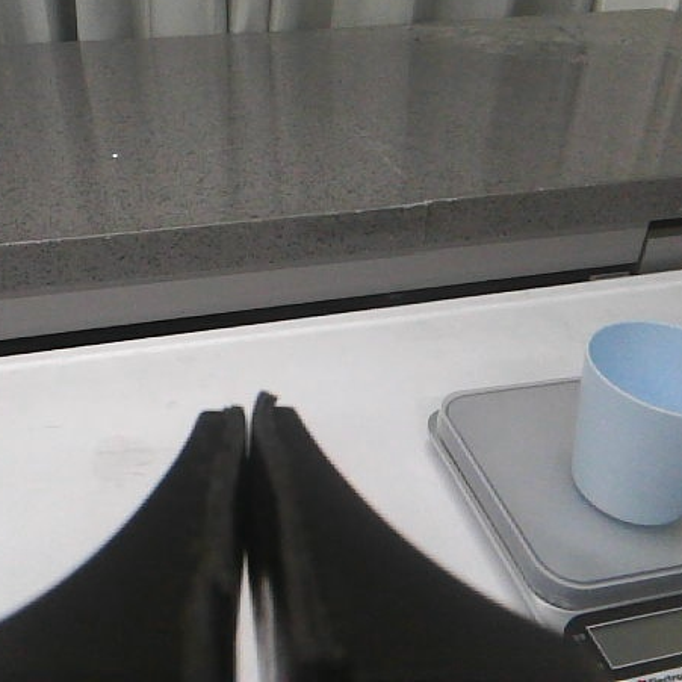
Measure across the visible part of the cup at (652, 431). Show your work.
True size ≈ 10.1 cm
Opposite edges: (642, 524), (664, 324)
Size in pixels = sqrt((664 - 642)^2 + (524 - 324)^2) = 201 px
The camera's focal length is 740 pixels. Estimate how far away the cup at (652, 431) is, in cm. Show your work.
Depth = focal length * true size / size in pixels = 740 * 10.1 / 201 = 37.2 cm
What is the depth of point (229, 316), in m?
0.602
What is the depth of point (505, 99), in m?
0.817
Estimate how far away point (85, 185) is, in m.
0.609
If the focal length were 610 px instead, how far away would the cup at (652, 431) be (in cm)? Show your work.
Depth = focal length * true size / size in pixels = 610 * 10.1 / 201 = 30.7 cm
